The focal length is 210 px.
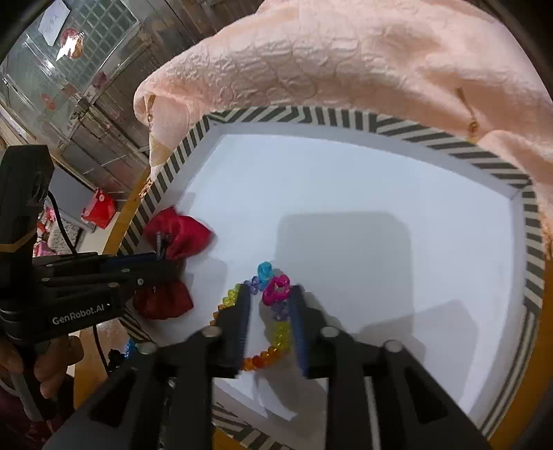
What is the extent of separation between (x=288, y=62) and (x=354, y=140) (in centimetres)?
8.7

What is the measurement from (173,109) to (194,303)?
0.715 feet

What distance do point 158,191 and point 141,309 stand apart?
4.62 inches

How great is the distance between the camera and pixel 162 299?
0.153 m

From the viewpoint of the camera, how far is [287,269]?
0.141 meters

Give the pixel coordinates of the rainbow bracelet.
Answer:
[277, 338]

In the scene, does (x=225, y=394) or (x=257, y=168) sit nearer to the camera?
(x=225, y=394)

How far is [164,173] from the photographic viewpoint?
0.634 feet

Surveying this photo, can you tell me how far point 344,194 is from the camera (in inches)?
5.74

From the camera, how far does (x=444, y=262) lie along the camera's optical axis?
10.1 cm

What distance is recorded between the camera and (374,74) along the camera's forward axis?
0.361ft

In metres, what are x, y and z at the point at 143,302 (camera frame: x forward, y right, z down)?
(0.155, -0.108, 0.057)

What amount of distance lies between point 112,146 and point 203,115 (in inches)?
48.47

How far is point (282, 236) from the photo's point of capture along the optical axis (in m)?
0.151

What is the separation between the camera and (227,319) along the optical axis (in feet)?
0.292

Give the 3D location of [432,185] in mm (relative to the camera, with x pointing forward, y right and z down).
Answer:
(120, 124, -38)

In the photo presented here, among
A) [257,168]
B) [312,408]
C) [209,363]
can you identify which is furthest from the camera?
[257,168]

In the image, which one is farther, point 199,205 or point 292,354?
point 199,205
